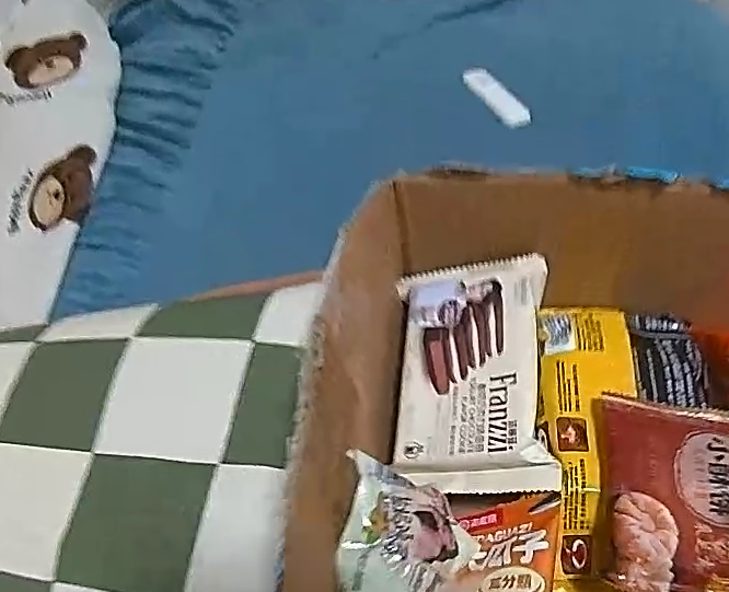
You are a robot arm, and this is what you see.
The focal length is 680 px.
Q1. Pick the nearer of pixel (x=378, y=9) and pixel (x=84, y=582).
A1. pixel (x=84, y=582)

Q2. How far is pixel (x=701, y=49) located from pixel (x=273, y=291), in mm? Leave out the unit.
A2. 1139

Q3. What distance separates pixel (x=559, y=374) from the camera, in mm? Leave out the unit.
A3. 285

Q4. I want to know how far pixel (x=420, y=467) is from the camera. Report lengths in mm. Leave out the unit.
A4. 270

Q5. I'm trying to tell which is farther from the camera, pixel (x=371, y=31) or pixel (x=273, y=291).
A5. pixel (x=371, y=31)

